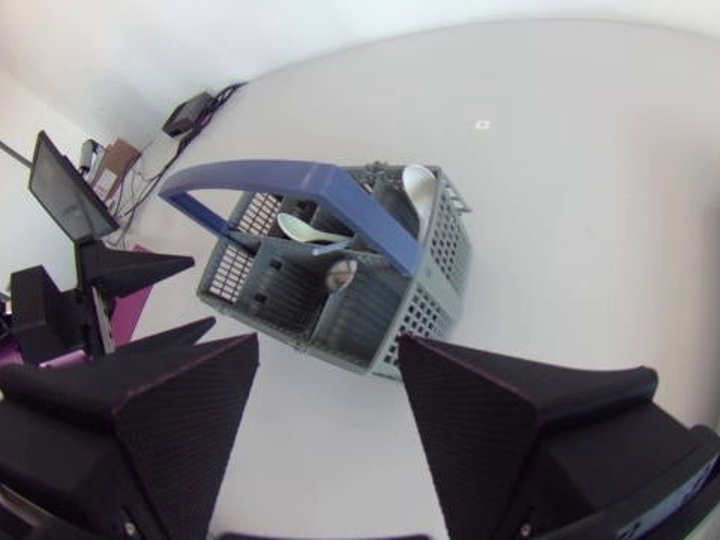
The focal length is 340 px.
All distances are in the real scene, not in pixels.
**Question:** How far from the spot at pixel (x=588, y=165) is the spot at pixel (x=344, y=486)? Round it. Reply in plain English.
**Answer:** approx 40 cm

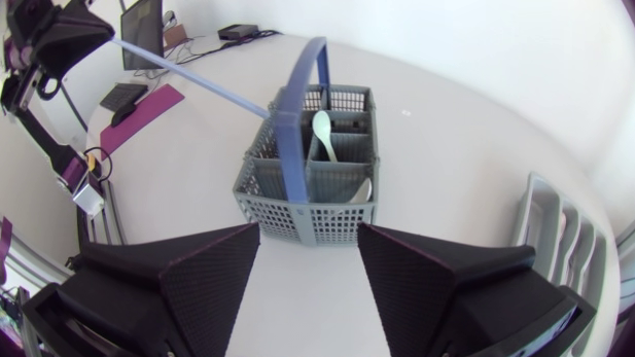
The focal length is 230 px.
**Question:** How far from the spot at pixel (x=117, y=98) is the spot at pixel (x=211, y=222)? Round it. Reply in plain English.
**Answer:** approx 95 cm

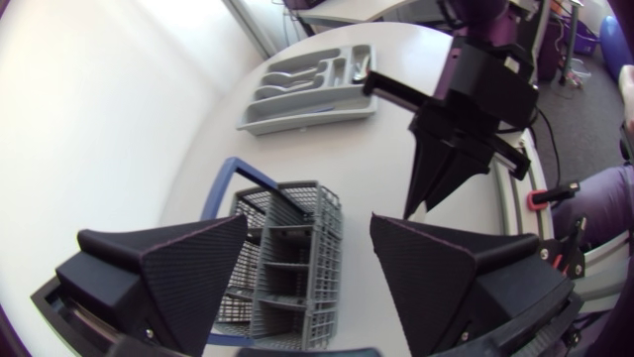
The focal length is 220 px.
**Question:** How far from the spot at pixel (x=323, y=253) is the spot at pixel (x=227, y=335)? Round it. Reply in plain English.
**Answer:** approx 15 cm

